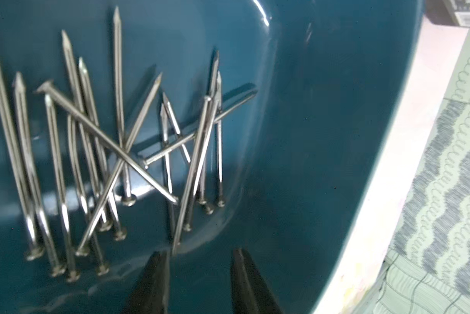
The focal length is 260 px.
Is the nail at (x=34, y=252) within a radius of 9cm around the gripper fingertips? Yes.
